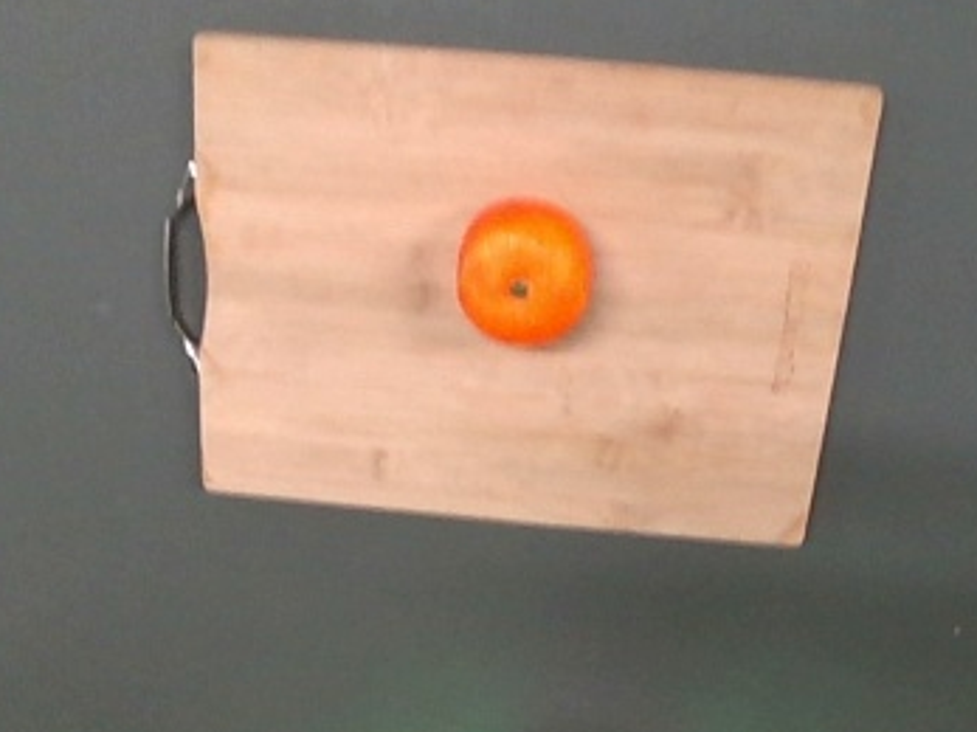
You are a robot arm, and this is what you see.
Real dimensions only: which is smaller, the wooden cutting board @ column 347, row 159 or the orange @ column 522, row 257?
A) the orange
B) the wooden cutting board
A
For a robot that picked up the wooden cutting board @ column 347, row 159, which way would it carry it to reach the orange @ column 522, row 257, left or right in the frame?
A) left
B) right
B
